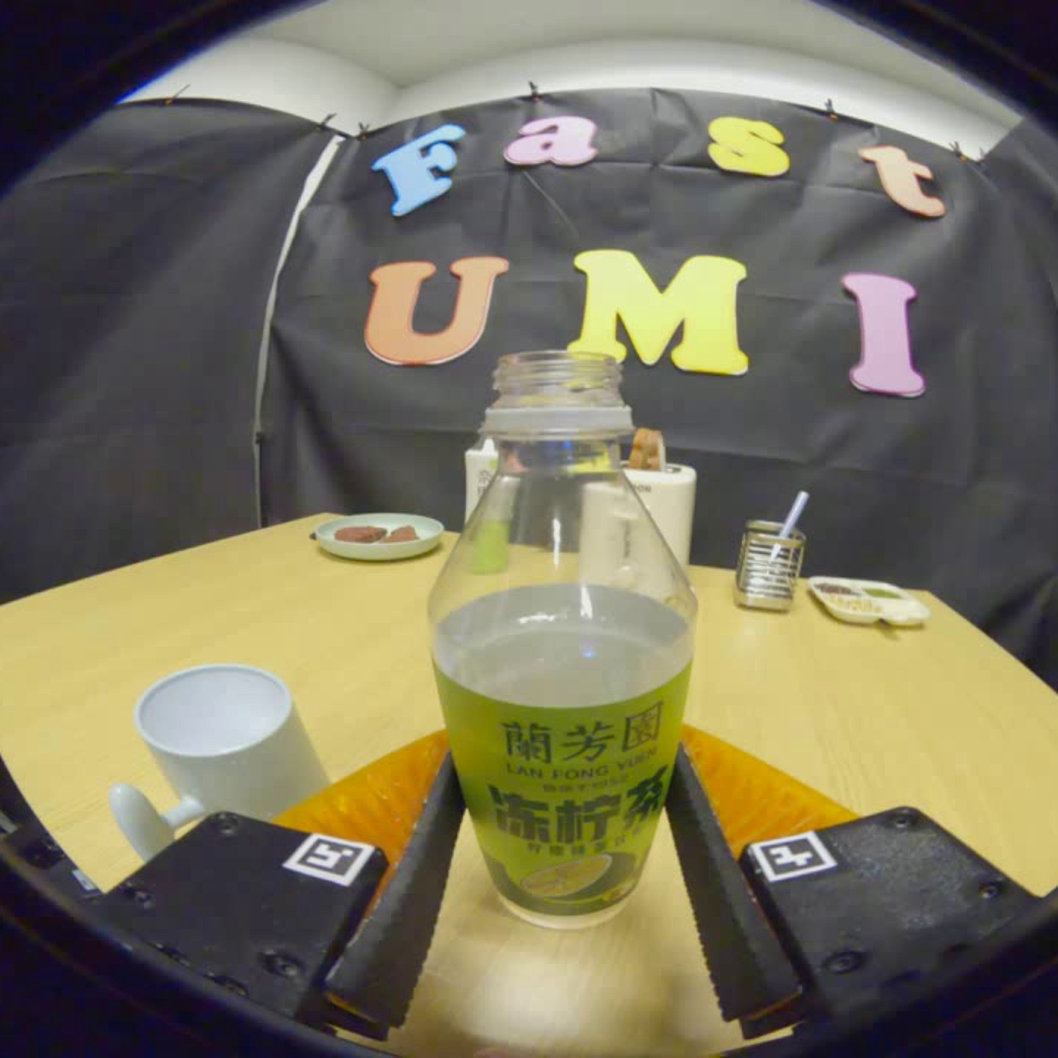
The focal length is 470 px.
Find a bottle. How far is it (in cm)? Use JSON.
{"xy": [565, 607], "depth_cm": 9.2}
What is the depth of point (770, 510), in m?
0.797
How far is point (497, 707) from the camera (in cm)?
9.1
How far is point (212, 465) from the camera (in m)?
0.889
